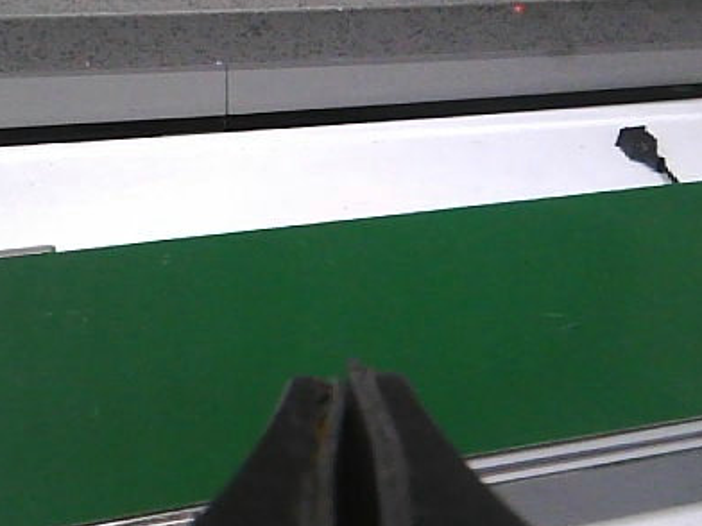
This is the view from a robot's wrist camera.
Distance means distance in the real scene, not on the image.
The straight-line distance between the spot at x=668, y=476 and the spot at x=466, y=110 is thirty-four centimetres.
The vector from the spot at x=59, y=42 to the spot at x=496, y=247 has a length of thirty centimetres.
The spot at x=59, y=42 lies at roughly fifty-four centimetres from the camera.
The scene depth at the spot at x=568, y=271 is forty-four centimetres.
